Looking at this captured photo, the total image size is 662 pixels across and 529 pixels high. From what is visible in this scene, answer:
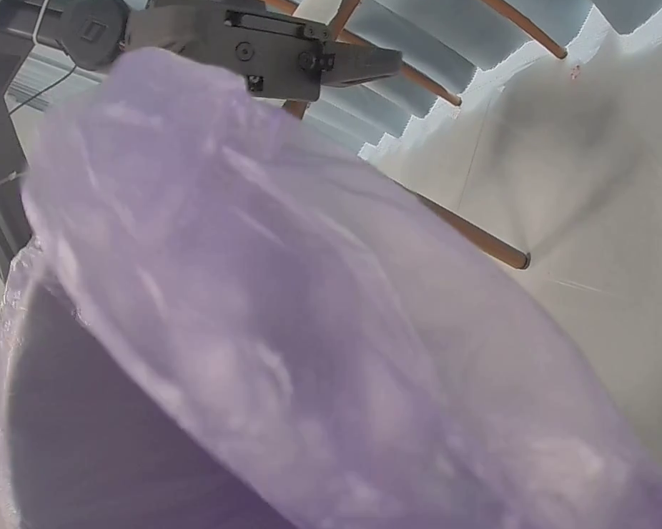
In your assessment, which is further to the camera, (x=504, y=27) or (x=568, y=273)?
(x=504, y=27)

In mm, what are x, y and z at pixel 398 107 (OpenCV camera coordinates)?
(180, -452, 1005)

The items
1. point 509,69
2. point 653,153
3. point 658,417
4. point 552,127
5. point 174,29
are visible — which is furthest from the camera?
point 509,69

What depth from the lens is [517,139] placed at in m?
0.62

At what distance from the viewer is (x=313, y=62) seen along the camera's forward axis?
214 millimetres

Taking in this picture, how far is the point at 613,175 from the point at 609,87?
0.554 feet

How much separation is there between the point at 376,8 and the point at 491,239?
1.829 ft

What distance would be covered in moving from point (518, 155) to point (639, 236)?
31.5cm

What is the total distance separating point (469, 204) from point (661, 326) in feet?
1.53

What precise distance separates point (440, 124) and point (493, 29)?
1.109 ft

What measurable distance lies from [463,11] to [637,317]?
64.6cm

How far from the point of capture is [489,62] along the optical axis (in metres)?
0.72

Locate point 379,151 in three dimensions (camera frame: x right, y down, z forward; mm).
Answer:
(173, -420, 1347)

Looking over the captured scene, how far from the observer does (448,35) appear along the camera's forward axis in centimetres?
68.4

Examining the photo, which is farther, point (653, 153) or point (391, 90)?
point (391, 90)

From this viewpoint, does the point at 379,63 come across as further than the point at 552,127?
No

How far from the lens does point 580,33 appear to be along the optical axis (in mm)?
492

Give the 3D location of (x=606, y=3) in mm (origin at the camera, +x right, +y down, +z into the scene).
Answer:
(375, -389, 364)

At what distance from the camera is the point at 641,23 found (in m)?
0.36

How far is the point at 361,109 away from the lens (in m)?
1.08

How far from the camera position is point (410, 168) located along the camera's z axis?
3.437 ft

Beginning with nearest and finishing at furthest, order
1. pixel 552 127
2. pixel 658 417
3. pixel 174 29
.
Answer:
pixel 174 29 < pixel 658 417 < pixel 552 127

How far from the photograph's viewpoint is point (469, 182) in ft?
2.41
